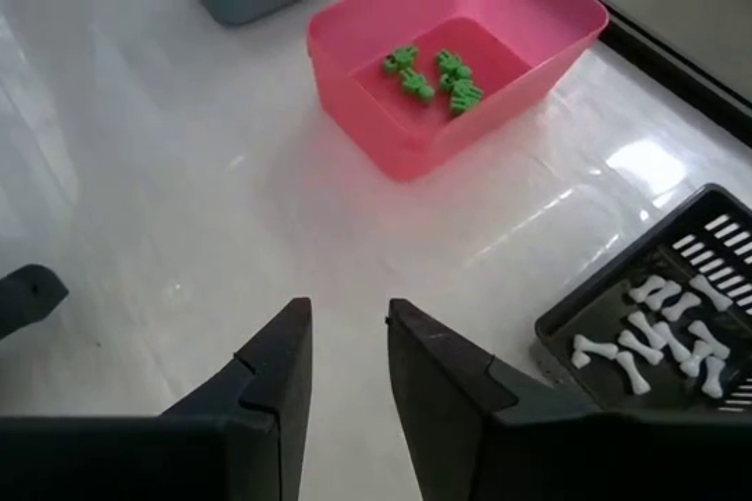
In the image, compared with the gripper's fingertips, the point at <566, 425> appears lower.
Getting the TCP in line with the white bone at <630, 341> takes 18.2 cm to the right and 9.4 cm down.
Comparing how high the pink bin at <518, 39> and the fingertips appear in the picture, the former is higher.
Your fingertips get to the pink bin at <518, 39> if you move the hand 15.6 cm to the right, 8.9 cm up and 31.6 cm forward.
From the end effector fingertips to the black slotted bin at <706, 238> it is 29.4 cm.
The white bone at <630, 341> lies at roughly 27.7 cm from the camera.
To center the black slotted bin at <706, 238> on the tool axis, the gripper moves 23.5 cm to the right and 3.6 cm down.
